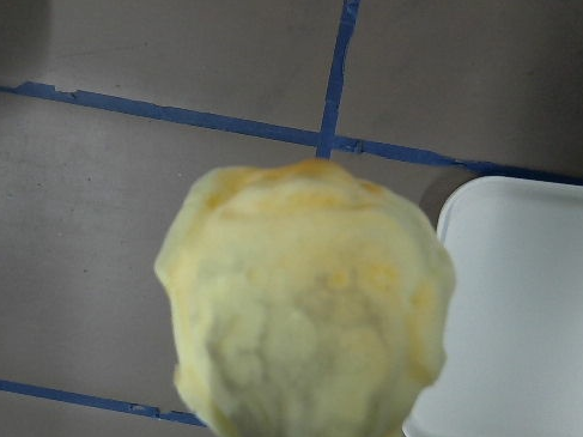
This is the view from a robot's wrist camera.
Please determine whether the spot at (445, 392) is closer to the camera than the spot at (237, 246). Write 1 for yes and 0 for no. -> 0
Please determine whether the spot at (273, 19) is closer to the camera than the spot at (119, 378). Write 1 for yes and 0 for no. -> 1
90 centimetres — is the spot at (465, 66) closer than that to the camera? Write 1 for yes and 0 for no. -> 1
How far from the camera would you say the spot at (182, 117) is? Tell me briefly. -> Approximately 38.3 centimetres.
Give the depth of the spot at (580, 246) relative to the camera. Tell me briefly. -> Somewhere near 40.5 centimetres.
